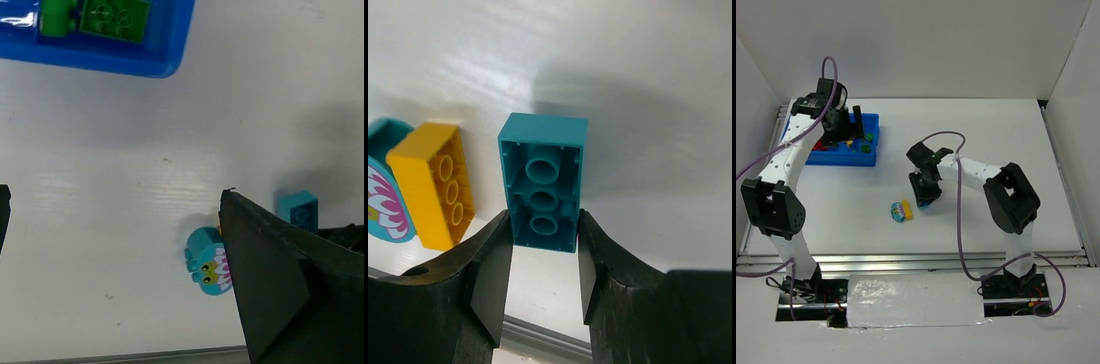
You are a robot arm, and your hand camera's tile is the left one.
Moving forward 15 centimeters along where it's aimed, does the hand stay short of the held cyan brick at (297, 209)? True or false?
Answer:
false
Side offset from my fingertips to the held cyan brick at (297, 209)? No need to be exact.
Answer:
17 centimeters to the right
